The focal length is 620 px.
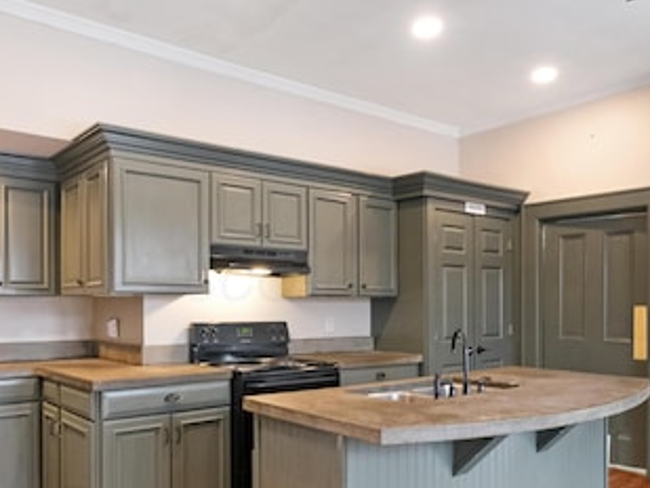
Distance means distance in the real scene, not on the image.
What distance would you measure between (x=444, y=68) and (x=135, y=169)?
2.26m

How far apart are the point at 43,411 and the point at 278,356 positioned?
1547 millimetres

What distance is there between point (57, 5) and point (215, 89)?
114 cm

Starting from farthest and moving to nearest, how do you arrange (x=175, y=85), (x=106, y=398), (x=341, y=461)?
(x=175, y=85) > (x=106, y=398) > (x=341, y=461)

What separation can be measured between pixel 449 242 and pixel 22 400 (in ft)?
10.4

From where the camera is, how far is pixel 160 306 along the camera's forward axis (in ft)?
12.7

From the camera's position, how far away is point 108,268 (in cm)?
342

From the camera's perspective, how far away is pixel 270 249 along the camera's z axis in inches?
164

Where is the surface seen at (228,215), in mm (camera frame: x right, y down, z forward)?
(-615, -172, 3954)

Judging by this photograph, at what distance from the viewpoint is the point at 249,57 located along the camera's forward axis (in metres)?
4.26

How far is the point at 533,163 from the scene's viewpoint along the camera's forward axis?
17.5 ft

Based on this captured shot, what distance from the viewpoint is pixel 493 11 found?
3616mm

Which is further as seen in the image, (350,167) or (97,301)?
(350,167)

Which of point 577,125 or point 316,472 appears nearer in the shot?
point 316,472

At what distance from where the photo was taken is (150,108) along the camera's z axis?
13.2ft

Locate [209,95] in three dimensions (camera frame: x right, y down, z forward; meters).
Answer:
(-0.79, -1.00, 4.31)

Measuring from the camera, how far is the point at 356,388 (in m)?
2.65

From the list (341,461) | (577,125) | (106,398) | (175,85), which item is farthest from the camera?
(577,125)

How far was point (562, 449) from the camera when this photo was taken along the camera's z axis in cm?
292

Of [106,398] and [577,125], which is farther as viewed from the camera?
[577,125]

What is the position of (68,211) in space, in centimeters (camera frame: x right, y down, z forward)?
(-163, -20, 395)

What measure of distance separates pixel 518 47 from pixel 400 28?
84 centimetres

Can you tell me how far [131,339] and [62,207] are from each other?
0.99 m
